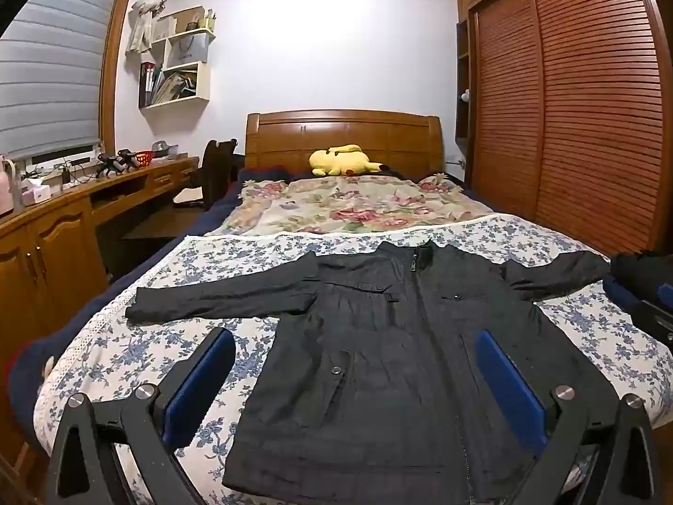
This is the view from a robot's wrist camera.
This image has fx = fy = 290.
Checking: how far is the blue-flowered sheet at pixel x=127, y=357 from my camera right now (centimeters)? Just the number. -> 35.3
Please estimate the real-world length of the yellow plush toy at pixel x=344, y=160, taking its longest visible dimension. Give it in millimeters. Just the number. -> 385
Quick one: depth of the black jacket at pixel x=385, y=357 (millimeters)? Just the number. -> 407
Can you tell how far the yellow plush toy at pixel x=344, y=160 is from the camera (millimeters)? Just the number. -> 1766
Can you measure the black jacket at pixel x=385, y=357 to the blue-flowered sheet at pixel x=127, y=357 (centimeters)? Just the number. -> 43.6
